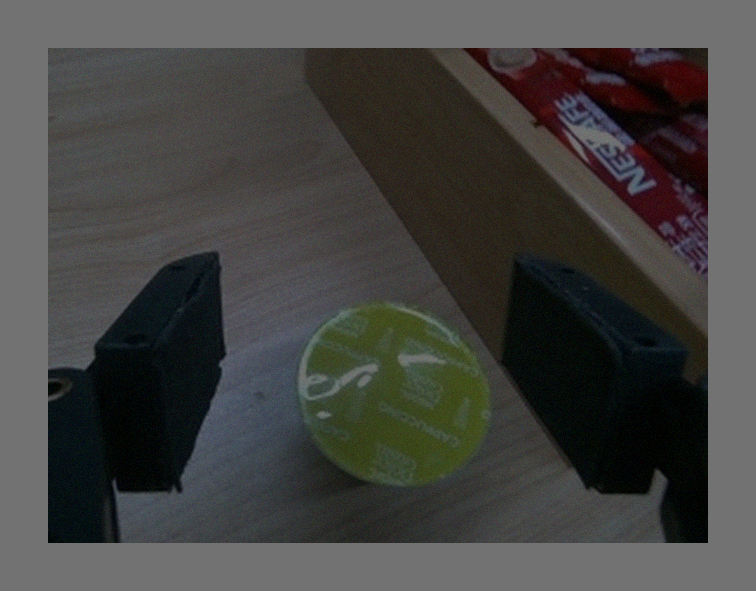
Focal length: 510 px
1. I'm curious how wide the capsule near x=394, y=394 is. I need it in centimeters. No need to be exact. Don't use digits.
five centimetres
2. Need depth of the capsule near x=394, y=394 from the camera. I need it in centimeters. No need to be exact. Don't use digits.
fourteen centimetres
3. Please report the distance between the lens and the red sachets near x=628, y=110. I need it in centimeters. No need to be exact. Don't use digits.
fifteen centimetres
